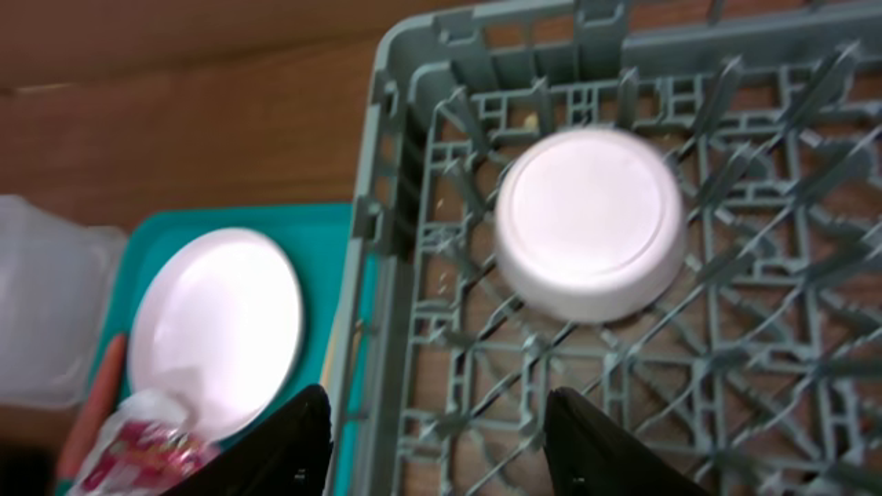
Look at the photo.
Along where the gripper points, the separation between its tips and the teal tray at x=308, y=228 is 12.3 inches.
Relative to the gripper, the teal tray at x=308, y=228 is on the left.
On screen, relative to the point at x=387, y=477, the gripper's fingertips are higher.
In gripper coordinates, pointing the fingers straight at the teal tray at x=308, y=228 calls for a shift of 4.8 inches to the left and 3.4 inches down.
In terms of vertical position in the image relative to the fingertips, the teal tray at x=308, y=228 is further up.
